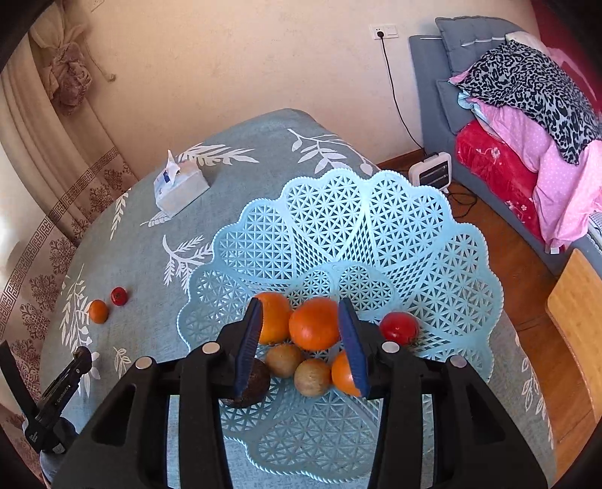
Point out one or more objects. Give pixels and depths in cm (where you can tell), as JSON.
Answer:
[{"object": "wall socket", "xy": [386, 29]}, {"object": "basket", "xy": [444, 240], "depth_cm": 13.5}, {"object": "small white heater", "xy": [432, 171], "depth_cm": 103.3}, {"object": "wooden floor", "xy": [519, 271]}, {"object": "cream plaster wall", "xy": [233, 63], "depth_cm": 78.7}, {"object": "grey sofa", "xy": [432, 87], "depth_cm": 91.3}]

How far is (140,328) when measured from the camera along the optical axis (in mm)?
229

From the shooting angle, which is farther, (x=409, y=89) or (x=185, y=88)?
(x=409, y=89)

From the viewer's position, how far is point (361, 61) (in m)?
0.895

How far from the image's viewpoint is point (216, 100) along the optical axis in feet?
2.916

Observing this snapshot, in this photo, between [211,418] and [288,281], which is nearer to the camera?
[211,418]

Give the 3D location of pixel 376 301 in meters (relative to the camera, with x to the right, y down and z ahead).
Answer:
(0.059, 0.041, 0.164)

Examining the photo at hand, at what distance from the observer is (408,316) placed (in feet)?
0.438

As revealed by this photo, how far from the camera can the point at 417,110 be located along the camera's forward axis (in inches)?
44.95

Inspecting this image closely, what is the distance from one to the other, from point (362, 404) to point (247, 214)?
6.88 inches

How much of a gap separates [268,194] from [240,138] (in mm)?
246

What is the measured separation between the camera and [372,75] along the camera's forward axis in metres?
0.959

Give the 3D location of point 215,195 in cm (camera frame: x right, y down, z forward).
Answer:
(-13.4, -8.3, 35.0)

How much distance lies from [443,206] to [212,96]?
1.123 metres

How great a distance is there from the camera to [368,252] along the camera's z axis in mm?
188

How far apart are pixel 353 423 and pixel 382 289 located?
0.333 ft

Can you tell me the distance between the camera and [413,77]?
98.5 centimetres

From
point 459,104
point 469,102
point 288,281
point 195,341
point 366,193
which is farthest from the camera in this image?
point 459,104
